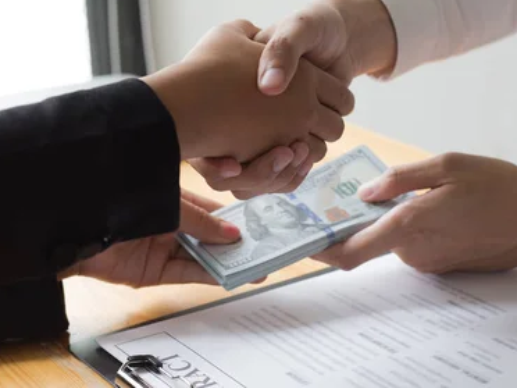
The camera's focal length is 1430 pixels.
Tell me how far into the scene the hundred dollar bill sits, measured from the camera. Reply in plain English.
I'd say 973 mm.

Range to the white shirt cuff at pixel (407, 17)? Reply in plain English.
Looks like 1100 mm.

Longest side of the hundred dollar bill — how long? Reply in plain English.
close to 139 mm

